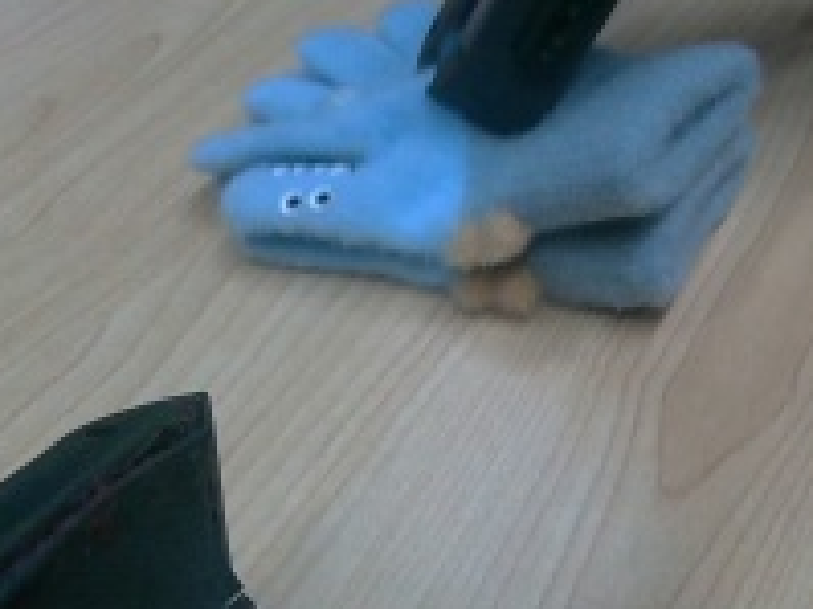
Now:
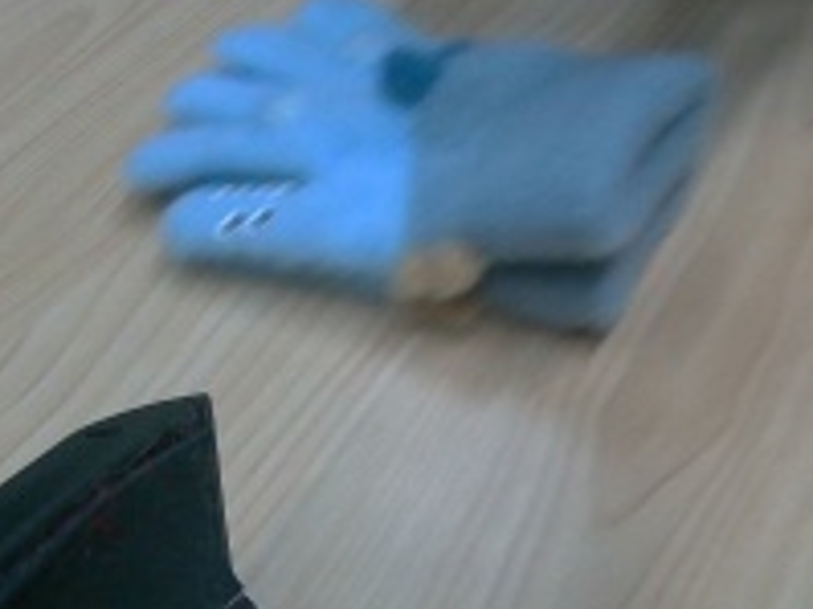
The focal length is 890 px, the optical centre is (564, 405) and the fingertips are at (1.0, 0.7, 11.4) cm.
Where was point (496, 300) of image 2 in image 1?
[555, 278]
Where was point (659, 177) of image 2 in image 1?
[704, 148]
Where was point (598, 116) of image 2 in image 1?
[640, 93]
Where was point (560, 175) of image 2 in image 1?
[602, 140]
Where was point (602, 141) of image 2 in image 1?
[642, 109]
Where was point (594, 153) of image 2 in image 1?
[634, 120]
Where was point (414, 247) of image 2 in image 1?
[467, 218]
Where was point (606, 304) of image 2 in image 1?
[662, 279]
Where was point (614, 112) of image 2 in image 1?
[655, 88]
